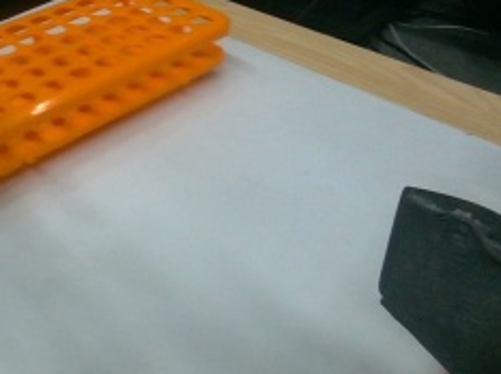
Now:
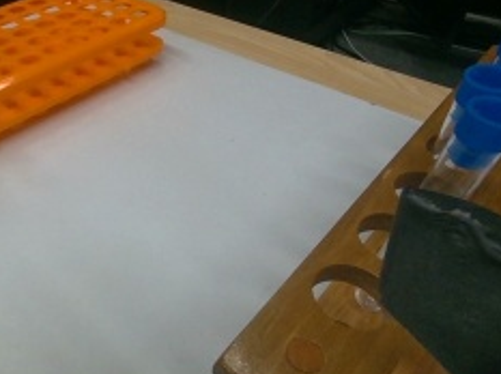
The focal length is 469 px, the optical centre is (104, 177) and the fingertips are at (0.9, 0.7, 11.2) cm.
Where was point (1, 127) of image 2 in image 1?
[47, 148]
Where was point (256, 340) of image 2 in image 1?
out of view
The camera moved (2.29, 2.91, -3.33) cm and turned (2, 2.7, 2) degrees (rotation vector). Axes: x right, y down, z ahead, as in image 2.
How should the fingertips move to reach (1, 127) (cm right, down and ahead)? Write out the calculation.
Same point in image 1: (47, 148)
Lens distortion: small
Corrected for the turn = (47, 148) rotated by (-2, -2.7, -2) degrees = (24, 167)
Shift in y = 167 - 127 = 40 px
Pixels from centre = 167 - 177 = -10 px
Depth = (focal length * move down - pixels from centre * move ahead) / shift = (469 * 2.91 - (-10) * (-3.33)) / 40 = (1364.79 - 33.3) / 40 = 1331.49 / 40 = 33.3 cm
Right of the camera = (x - centre x) * depth / focal length = (1 - 104) * 33.3 / 469 = -7.3 cm
Down from the camera = (y - centre y) * depth / focal length = (127 - 177) * 33.3 / 469 = -3.6 cm
From the fingertips = (right, down, depth) - fingertips = (-7.3, -3.6, 33.3) - (0.9, 0.7, 11.2) = (-8.2, -4.3, 22.1) cm
Would closing now pinch that exact spot? no
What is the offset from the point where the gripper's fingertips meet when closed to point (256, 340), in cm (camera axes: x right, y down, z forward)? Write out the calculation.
Same point in image 1: out of view, so can't triangulate
Estimated depth ≈ 13.0 cm
Right of the camera = (x - centre x) * depth / focal length = (256 - 104) * 13.0 / 469 = 4.2 cm
Down from the camera = (y - centre y) * depth / focal length = (340 - 177) * 13.0 / 469 = 4.5 cm
From the fingertips = (right, down, depth) - fingertips = (4.2, 4.5, 13.0) - (0.9, 0.7, 11.2) = (3.3, 3.8, 1.8) cm
Would closing now pinch that exact spot? no
